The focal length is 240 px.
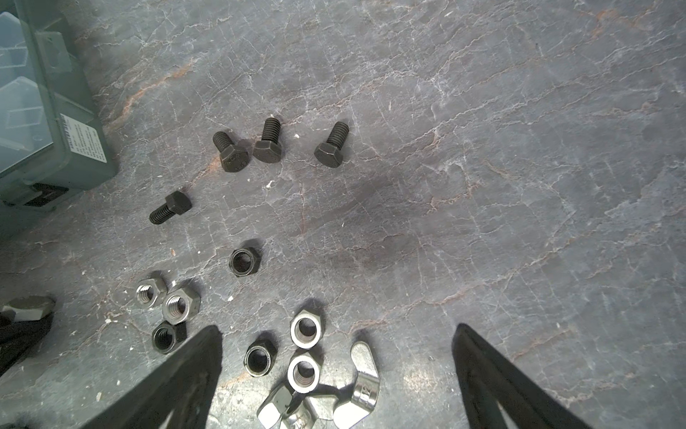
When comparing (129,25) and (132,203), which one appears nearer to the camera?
(132,203)

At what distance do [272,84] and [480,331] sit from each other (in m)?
0.261

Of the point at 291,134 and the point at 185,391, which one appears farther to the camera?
the point at 291,134

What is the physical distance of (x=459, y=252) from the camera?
188mm

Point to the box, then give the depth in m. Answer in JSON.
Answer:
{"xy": [55, 129], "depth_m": 0.182}

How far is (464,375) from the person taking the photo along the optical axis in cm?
8.8

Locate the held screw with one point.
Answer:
(28,307)

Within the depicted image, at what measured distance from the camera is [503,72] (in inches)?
8.17

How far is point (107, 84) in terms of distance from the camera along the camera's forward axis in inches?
9.61

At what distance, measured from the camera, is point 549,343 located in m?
0.173

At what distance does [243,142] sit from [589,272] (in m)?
0.294

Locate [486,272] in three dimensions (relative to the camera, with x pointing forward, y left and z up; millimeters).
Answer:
(184, -114, -48)

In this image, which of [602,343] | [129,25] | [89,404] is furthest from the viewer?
[129,25]

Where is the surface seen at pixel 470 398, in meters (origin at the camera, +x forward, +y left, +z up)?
(0.084, -0.047, -0.063)

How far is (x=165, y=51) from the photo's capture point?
24.3 centimetres

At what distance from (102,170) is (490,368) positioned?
0.297 meters

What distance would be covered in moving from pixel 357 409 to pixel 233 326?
109 millimetres

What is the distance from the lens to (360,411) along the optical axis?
165 mm

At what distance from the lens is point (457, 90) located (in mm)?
209
